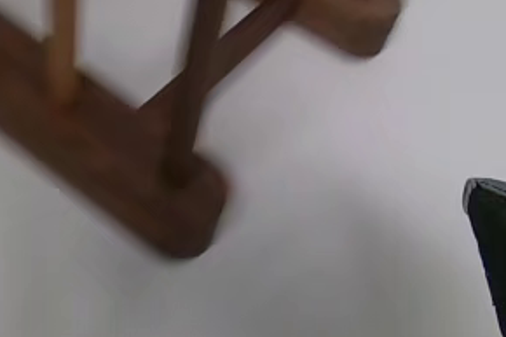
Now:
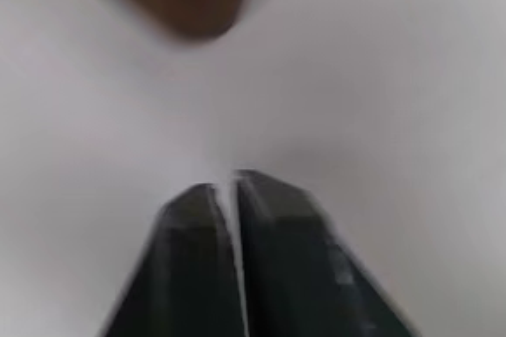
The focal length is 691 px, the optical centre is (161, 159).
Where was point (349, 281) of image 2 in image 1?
on the gripper
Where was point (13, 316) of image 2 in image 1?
out of view
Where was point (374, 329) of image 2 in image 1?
on the gripper
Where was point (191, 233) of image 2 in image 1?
on the gripper
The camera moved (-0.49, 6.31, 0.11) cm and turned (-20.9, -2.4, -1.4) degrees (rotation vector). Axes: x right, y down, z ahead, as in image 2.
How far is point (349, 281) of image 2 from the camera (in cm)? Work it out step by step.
Match in image 1: it moves with the camera, so can't triangulate
Estimated depth: about 6.9 cm
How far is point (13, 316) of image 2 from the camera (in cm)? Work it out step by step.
Match in image 1: out of view, so can't triangulate
Estimated depth: about 12.2 cm
